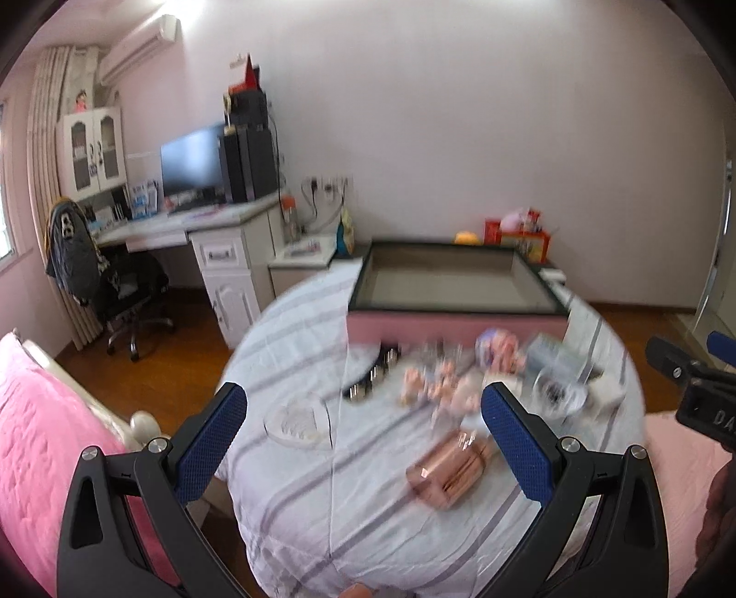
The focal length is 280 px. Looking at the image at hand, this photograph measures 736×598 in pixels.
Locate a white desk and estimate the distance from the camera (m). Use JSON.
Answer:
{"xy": [202, 239], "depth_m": 1.109}

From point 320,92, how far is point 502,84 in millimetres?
973

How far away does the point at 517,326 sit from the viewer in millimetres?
303

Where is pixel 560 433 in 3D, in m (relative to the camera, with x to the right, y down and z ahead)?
(0.195, 0.127, 0.204)

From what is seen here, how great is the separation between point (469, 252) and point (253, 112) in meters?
1.240

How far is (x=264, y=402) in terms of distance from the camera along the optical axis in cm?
27.1

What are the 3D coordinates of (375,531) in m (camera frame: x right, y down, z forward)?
(0.010, 0.167, 0.157)

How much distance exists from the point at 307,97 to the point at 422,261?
128.9cm

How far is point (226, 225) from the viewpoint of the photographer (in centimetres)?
106.5

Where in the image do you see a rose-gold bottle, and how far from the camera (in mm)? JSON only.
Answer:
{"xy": [449, 473], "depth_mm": 163}

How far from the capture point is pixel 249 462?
213 mm

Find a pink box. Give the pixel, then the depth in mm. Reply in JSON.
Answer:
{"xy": [456, 285], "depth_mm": 462}

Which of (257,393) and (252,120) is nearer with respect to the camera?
(257,393)

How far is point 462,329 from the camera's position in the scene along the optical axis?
0.317m

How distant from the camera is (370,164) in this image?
1.372 m

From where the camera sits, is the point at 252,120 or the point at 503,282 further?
the point at 252,120

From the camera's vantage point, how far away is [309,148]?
135.7cm

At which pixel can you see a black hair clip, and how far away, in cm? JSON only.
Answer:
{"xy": [373, 376], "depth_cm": 29.0}

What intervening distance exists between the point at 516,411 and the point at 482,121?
1566 millimetres

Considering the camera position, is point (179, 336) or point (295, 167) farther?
point (179, 336)

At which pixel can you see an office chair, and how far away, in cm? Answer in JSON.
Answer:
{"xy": [119, 294], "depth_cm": 120.6}

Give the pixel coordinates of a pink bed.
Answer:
(41,460)

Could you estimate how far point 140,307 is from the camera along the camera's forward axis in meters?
1.396
